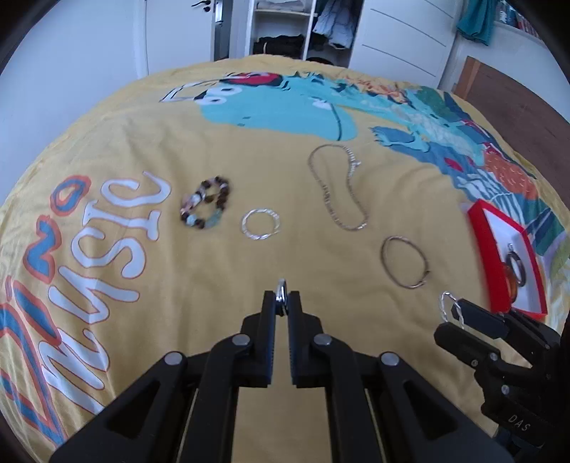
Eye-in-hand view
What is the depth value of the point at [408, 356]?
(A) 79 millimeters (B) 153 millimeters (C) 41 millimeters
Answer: B
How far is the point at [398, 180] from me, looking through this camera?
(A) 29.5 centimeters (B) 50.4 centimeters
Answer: A
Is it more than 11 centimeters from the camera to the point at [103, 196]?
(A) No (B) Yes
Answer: B
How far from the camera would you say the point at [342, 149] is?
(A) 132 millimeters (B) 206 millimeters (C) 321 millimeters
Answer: C
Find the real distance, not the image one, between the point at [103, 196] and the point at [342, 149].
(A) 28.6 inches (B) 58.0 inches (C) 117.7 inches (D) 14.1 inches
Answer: D
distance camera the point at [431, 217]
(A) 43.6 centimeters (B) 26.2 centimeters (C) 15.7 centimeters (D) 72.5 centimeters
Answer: B
